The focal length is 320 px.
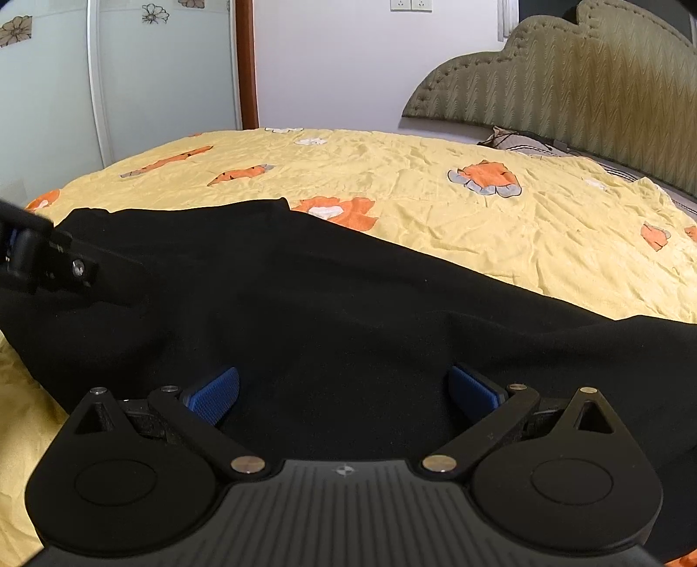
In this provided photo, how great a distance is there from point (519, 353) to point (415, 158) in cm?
41.0

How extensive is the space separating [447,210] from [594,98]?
4.085ft

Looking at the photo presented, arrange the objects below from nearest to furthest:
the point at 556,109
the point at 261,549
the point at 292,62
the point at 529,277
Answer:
the point at 261,549 < the point at 529,277 < the point at 556,109 < the point at 292,62

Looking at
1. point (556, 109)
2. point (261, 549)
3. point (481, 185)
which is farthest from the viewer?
point (556, 109)

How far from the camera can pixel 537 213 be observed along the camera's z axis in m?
0.331

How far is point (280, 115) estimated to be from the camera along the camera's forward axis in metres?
1.339

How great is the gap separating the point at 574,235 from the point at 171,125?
56.50 inches

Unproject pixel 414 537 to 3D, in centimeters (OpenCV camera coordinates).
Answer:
(1.0, 3.8, 4.1)

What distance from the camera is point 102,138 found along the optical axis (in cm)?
75.3

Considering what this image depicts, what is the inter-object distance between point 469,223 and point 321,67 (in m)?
1.282

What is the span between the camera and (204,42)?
3.411 feet

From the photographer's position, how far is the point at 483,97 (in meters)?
1.025

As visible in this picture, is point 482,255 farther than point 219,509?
Yes

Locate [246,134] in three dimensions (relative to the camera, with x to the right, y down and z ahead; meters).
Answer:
(-0.246, -0.396, 0.682)

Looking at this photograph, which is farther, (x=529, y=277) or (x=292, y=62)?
(x=292, y=62)

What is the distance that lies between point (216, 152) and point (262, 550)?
0.670 m

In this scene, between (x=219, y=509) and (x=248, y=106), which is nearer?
(x=219, y=509)

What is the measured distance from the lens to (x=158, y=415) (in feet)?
0.247

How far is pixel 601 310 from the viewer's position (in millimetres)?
207

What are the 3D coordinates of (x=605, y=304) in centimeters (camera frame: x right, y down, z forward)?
(21.8, 0.5, 21.3)

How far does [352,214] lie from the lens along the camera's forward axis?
321mm

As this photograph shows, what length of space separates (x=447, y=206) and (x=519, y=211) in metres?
0.091

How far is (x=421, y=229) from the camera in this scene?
0.298 meters
